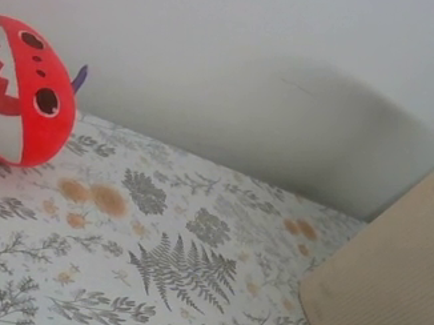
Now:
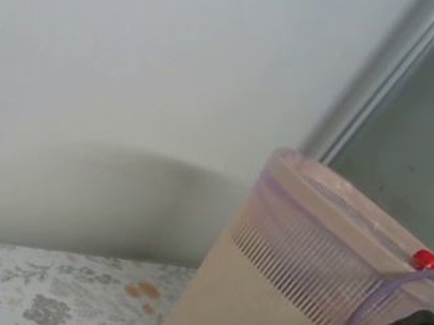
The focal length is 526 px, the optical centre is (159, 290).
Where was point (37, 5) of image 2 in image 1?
out of view
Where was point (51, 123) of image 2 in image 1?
[260, 25]
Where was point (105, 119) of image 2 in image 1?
[318, 32]
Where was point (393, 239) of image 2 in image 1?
out of view
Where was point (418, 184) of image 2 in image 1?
out of view
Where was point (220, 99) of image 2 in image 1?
out of view
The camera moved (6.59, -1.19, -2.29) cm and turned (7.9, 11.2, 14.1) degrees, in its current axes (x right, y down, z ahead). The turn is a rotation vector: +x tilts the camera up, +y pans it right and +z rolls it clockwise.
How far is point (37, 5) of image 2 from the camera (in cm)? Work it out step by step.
In image 1: out of view, so can't triangulate
Depth by eye ≈ 55.4 cm
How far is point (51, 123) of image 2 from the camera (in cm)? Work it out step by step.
In image 1: (260, 25)
Lens distortion: small
With the camera's turn undone = (260, 25) rotated by (-7.9, -11.2, -14.1) degrees = (100, 108)
Parallax in x = 100 − 51 = 49 px
Pixels from centre = 100 − 159 = -59 px
Depth = (focal length × move right − pixels from centre × move ahead) / parallax = (526 × 6.59 − (-59) × (-2.29)) / 49 = (3466.34 − 135.11) / 49 = 3331.23 / 49 = 68.0 cm
